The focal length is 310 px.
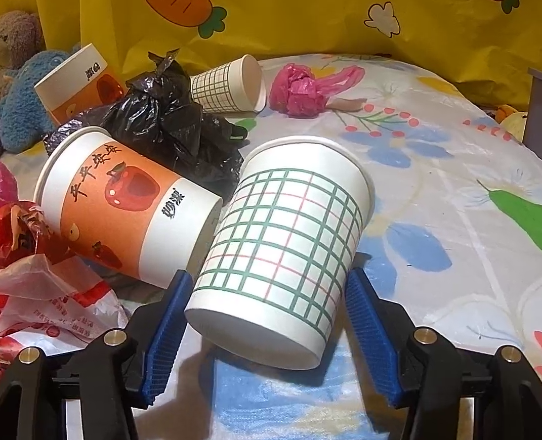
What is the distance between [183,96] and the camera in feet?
0.58

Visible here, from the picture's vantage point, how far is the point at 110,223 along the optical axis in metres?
0.12

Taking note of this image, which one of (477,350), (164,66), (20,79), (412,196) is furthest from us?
(20,79)

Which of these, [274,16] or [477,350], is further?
[274,16]

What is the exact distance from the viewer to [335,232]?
0.11 m

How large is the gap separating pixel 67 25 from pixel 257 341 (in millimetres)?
638

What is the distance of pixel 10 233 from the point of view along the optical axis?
8.7 centimetres

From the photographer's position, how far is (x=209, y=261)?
0.10 meters

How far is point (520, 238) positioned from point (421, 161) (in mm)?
107

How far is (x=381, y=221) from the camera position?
0.18 m

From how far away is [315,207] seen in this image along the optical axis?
10.7 cm

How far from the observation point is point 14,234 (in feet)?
0.28

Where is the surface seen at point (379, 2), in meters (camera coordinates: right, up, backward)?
(0.162, 0.317, -0.358)

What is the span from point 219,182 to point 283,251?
0.12 meters

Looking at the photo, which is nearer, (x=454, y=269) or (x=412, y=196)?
(x=454, y=269)

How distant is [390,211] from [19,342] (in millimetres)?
214

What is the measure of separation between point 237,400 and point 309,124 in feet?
0.86

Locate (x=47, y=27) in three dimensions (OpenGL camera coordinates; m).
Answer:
(-0.434, 0.363, -0.400)

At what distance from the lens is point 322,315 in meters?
0.10

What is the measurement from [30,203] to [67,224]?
22 millimetres

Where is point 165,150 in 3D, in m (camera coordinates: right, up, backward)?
(-0.062, 0.040, -0.171)

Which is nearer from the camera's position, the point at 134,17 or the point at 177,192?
the point at 177,192

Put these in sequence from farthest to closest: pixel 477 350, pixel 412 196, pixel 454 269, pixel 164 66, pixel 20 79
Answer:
pixel 20 79
pixel 412 196
pixel 164 66
pixel 454 269
pixel 477 350
